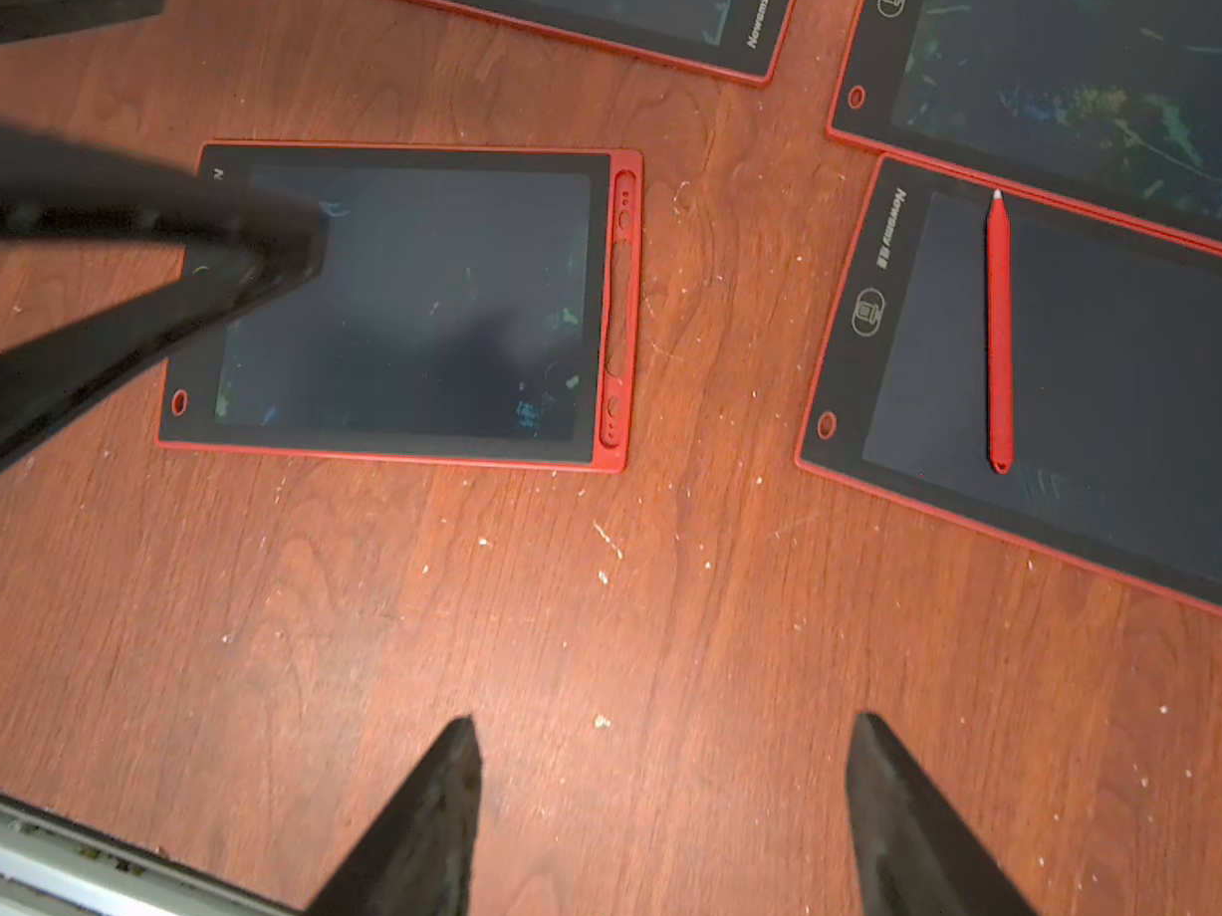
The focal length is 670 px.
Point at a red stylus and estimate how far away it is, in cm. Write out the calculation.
Pixel: (996, 215)
Opposite edges: (998, 190), (1002, 473)
Size in the image = sqrt((1002 - 998)^2 + (473 - 190)^2) = 283 px
Physical size: about 11.9 cm
Distance = focal length * physical size / size in the image = 670 * 11.9 / 283 = 28.2 cm
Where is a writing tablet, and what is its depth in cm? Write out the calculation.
Pixel: (1189, 359)
Opposite edges: (1051, 552), (1152, 236)
Size in the image = sqrt((1152 - 1051)^2 + (552 - 236)^2) = 332 px
Physical size: about 14.1 cm
Distance = focal length * physical size / size in the image = 670 * 14.1 / 332 = 28.5 cm
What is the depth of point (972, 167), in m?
0.309
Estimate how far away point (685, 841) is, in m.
0.276
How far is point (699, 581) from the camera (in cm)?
28.9
